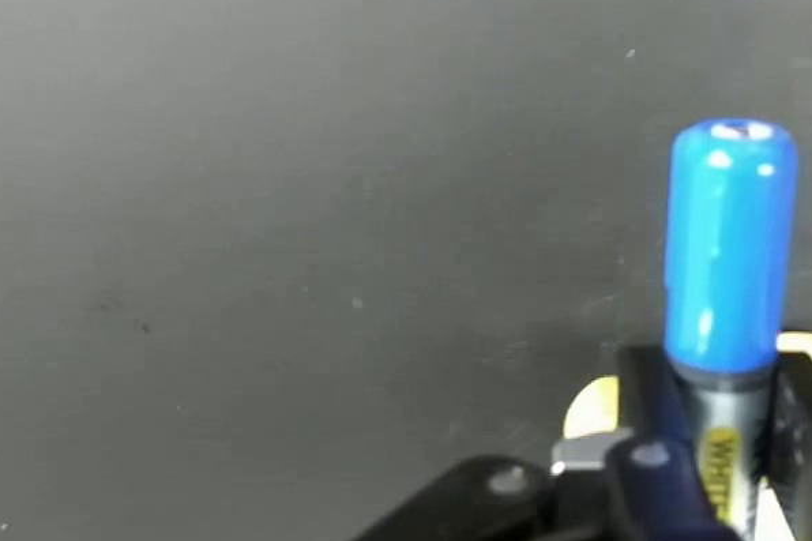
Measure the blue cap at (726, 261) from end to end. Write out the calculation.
True size ~ 4.0 cm
Edge pixels: (719, 373), (737, 119)
Apparent size = sqrt((737 - 719)**2 + (373 - 119)**2) = 255 px
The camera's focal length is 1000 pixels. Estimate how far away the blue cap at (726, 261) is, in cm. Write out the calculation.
Depth = focal length * true size / apparent size = 1000 * 4.0 / 255 = 15.7 cm
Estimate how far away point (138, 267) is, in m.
0.297
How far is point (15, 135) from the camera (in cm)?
28.1
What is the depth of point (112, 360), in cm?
30.8
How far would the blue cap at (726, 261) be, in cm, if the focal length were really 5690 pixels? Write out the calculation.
Depth = focal length * true size / apparent size = 5690 * 4.0 / 255 = 89.3 cm
